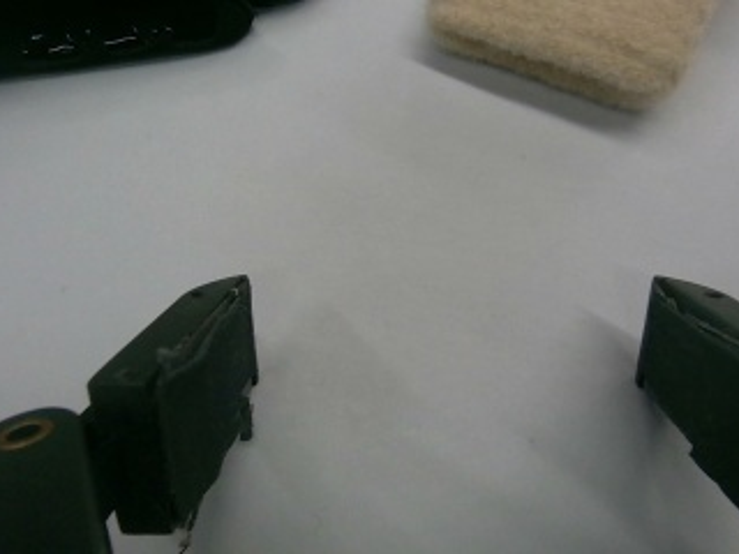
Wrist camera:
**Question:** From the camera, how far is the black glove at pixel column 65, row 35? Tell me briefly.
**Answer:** 6.1 inches from the camera.

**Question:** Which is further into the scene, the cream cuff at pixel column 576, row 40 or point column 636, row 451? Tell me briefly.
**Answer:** The cream cuff at pixel column 576, row 40.

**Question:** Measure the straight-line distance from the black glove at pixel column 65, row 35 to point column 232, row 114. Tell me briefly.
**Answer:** 2.3 inches

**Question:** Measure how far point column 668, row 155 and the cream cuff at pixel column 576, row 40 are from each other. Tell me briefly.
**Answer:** I get 1.6 inches.

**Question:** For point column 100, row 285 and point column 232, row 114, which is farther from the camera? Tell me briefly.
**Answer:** Point column 232, row 114, I'd say.

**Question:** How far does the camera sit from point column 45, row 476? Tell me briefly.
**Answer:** 2.1 inches, roughly.

